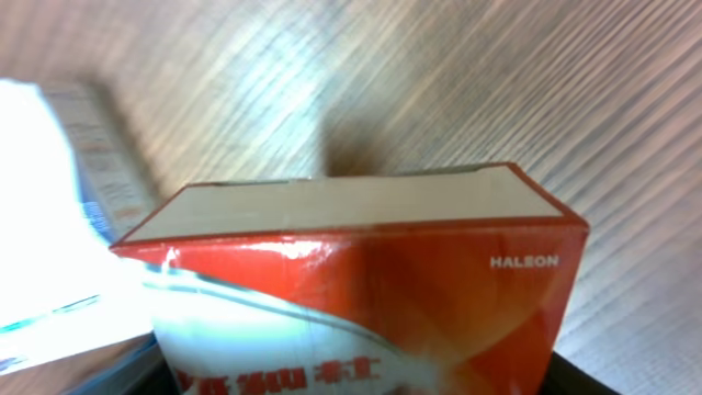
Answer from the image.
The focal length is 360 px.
If I'm looking through this camera, how far away is pixel [420, 93]? [inches] 5.8 inches.
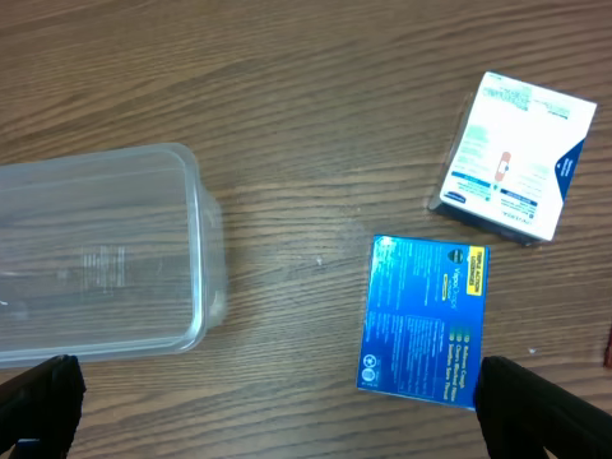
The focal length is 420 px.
If I'm looking through this camera, how far away is pixel [304, 287]? [inches] 13.3 inches.
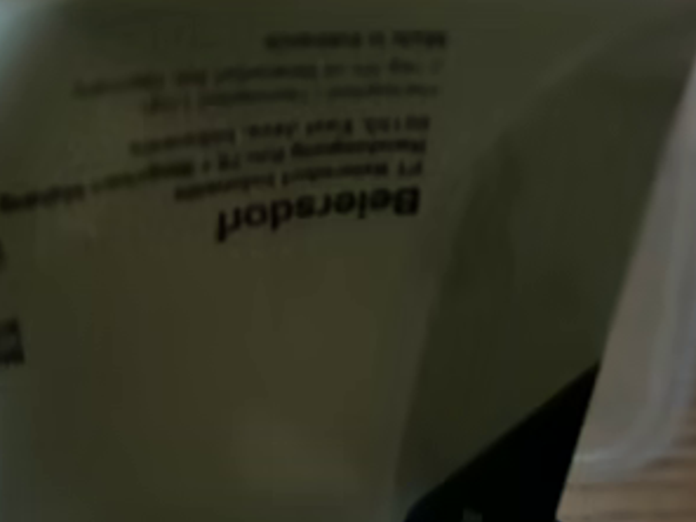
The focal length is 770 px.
If I'm looking through this camera, how far away is pixel [687, 396]? [inches] 11.7 inches.
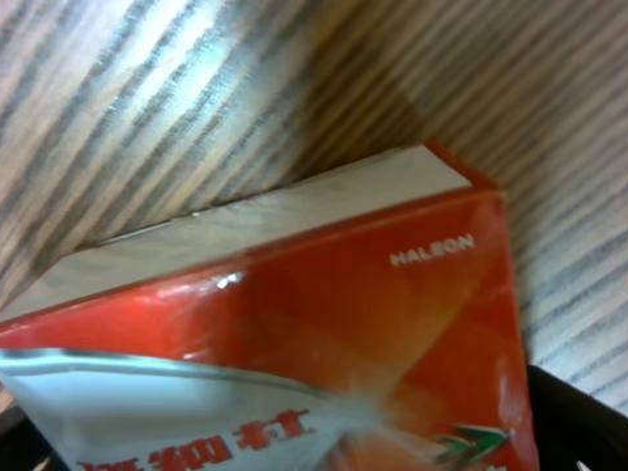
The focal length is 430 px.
If I'm looking through this camera, how far away is pixel [49, 79]? [inches] 2.6 inches.
